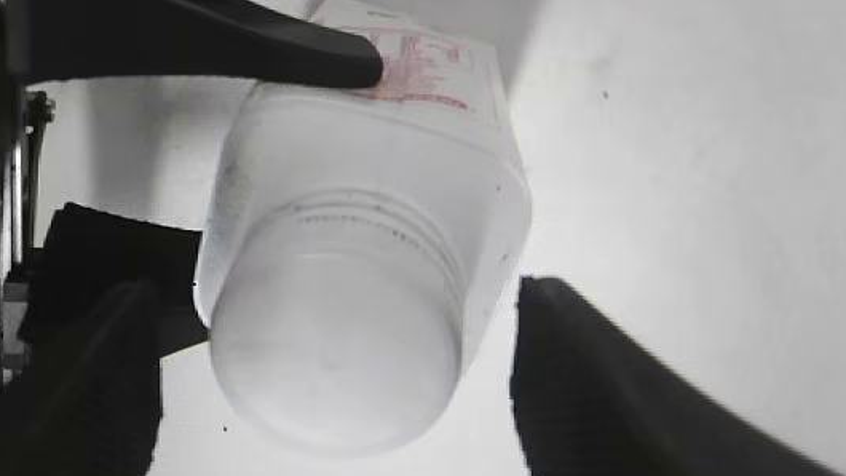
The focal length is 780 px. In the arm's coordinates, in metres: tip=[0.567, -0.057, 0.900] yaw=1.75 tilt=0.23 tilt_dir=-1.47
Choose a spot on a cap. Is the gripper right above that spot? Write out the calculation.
Cap: at (334, 364)
Spot straight below the gripper: (337, 338)
Offset right in the picture ≈ 0.000 m
Offset up in the picture ≈ -0.002 m
Picture right, in the arm's axes = (cos(yaw), sin(yaw)) = (cos(1.75), sin(1.75)) = (-0.178, 0.984)
Picture up, in the arm's axes = (-sin(yaw), cos(yaw)) = (-0.984, -0.178)
Move = offset right · picture right + offset up · picture up = 0.000 · (-0.178, 0.984) + (-0.002) · (-0.984, -0.178) = (0.002, 0.000) m
Target = tip + move = (0.567, -0.057) + (0.002, 0.000) = (0.569, -0.057) m
Length of the move = √(0.002² + 0.000²) = 0.002 m
Lined up (within 0.02 m)? 0.002 < 0.02, so yes
